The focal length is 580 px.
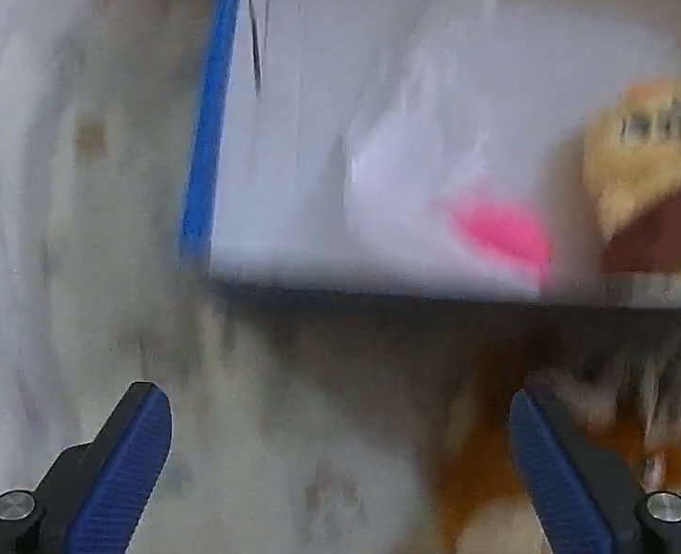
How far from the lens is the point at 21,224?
0.242 meters

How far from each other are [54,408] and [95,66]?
0.186m

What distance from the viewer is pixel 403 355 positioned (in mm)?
246

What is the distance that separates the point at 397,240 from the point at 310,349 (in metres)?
0.061

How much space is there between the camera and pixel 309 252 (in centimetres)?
25.9

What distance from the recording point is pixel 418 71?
9.82 inches

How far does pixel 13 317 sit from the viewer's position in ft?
0.729

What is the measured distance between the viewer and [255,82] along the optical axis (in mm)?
258

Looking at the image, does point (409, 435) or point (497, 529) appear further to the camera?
point (409, 435)

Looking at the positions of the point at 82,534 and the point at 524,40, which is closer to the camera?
the point at 82,534

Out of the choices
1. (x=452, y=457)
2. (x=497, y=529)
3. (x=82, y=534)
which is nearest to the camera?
(x=82, y=534)

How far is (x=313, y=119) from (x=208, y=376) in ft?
0.433

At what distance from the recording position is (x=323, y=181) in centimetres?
26.7

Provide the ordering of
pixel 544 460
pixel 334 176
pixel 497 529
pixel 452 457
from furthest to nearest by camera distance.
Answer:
pixel 334 176
pixel 452 457
pixel 497 529
pixel 544 460

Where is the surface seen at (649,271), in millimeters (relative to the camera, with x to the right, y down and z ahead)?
(133, 0, 223)

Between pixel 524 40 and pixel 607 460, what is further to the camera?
pixel 524 40

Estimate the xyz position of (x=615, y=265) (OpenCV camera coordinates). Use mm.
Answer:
(124, -4, 240)

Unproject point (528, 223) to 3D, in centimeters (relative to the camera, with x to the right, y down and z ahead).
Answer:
(8.2, -2.3, 24.1)

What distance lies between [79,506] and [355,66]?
254 mm

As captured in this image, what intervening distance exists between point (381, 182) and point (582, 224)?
110mm

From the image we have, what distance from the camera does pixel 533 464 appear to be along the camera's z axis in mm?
101

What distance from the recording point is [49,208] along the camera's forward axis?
249mm
